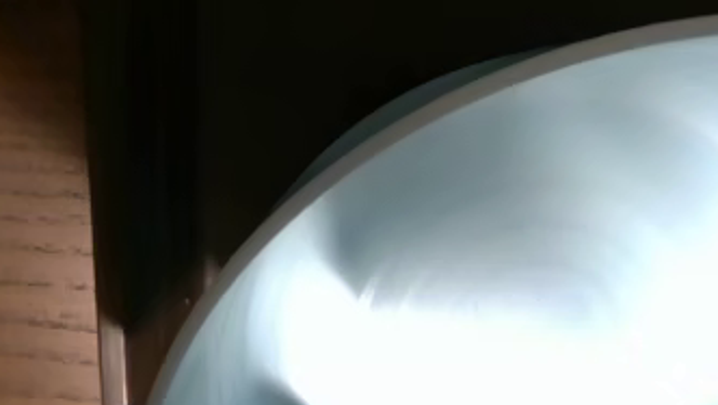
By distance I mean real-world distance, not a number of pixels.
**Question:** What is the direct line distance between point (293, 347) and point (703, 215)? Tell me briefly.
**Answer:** Straight-line distance, point (293, 347) to point (703, 215): 6.7 centimeters.

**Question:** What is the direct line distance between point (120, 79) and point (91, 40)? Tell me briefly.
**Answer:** Straight-line distance, point (120, 79) to point (91, 40): 0.7 centimeters.

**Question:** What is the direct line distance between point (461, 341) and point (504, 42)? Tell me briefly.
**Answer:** Straight-line distance, point (461, 341) to point (504, 42): 5.1 centimeters.

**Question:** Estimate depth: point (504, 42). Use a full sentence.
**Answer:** Relative to the camera, point (504, 42) sits at a depth of 10.9 centimeters.

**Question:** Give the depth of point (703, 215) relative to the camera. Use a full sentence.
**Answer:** In this image, the depth of point (703, 215) is roughly 11.6 centimeters.

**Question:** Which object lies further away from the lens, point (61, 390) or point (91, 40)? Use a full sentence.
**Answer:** Between point (61, 390) and point (91, 40), the one lying at greater depth is point (61, 390).

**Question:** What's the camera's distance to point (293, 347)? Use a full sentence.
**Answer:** Point (293, 347) lies at roughly 12.0 centimeters from the camera.

